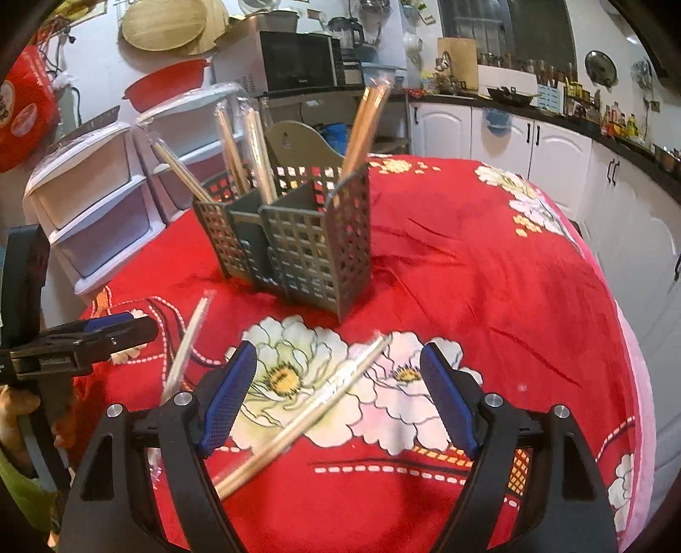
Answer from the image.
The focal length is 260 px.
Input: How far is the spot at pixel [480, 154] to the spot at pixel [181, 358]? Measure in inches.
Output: About 70.1 in, straight-line.
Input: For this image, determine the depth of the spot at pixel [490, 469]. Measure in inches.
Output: It's 1.7 in away.
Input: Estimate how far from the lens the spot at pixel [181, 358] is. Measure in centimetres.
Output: Maybe 21.0 cm.
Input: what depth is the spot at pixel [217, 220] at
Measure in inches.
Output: Approximately 9.5 in.
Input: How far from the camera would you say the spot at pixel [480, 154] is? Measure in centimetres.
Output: I'd say 134.9 cm.
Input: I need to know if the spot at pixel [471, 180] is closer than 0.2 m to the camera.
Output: No.
